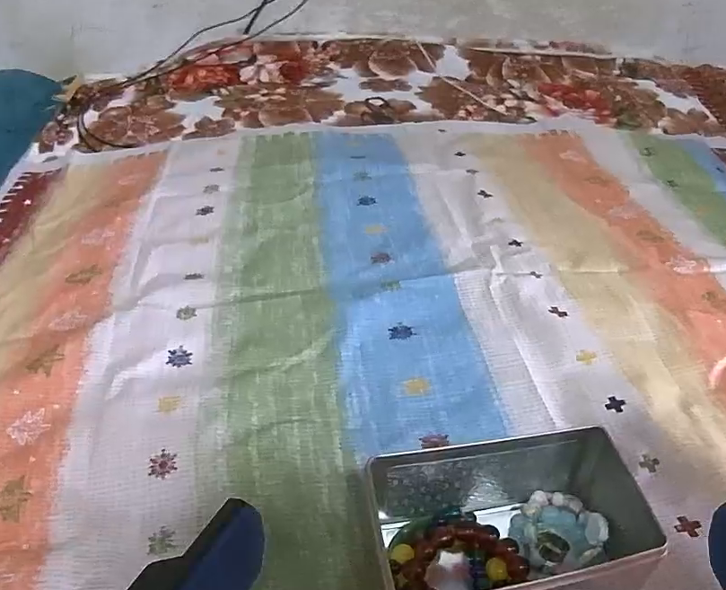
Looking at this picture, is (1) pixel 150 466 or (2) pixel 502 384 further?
(2) pixel 502 384

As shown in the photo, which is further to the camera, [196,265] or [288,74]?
[288,74]

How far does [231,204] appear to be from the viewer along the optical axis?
634 millimetres

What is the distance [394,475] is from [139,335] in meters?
0.281

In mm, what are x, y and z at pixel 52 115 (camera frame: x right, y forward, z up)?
(-586, 865, 334)

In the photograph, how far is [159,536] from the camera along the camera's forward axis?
30.1 centimetres

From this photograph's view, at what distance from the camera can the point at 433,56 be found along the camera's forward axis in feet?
3.227

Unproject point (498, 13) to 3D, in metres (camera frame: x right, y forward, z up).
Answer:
(0.245, 1.000, 0.579)

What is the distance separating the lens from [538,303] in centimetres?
47.8

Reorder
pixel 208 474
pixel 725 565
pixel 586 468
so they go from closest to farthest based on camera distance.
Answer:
pixel 725 565
pixel 586 468
pixel 208 474

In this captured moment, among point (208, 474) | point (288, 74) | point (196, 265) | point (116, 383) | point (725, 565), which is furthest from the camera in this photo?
point (288, 74)

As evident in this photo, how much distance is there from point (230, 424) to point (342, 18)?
2.870 ft

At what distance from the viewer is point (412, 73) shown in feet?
3.175

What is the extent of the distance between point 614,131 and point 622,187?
0.185 metres

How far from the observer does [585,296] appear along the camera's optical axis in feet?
1.599

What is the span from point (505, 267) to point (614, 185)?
0.305m

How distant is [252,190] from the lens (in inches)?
25.96

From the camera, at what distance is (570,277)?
20.23 inches

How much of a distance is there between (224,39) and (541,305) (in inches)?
33.23

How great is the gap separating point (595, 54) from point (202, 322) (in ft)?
3.326

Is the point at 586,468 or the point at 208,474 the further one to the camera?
the point at 208,474

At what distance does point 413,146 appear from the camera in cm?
75.9

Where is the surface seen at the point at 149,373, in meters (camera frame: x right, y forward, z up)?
(-0.175, 0.421, -0.058)
